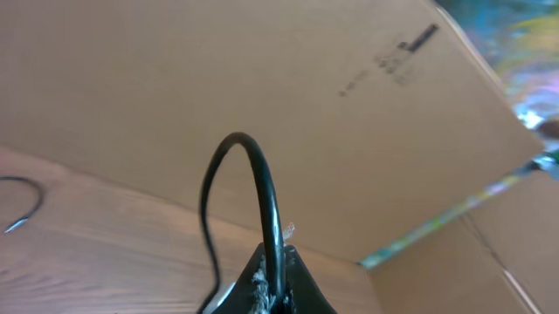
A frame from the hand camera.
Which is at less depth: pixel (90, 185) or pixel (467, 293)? pixel (90, 185)
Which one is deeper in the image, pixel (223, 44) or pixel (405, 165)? pixel (405, 165)
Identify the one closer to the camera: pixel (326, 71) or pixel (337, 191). pixel (326, 71)
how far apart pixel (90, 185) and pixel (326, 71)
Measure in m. 0.607 meters
